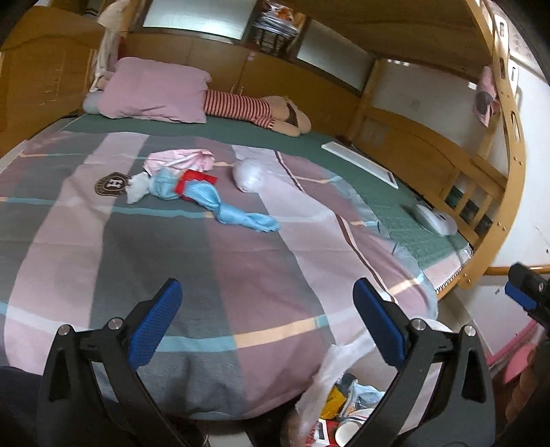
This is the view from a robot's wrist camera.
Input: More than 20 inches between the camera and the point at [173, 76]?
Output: Yes.
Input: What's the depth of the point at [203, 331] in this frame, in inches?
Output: 7.1 inches.
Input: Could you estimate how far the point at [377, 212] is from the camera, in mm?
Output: 599 millimeters.
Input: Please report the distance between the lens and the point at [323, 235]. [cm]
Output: 39.1 centimeters.
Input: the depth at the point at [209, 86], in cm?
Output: 116.1 centimeters.
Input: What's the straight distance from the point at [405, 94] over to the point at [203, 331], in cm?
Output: 190.3 centimeters.
